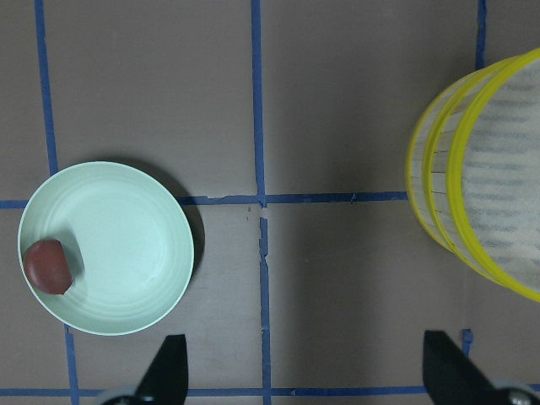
The side of the gripper that the bun is on is the left.
To line the gripper up with the plate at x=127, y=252, it needs to move 18.6cm left.
Depth-wise, along the approach, the bun lies in front of the fingers by 26.5cm.
Along the tool axis, the plate sits beyond the tool tip by 30.0cm.
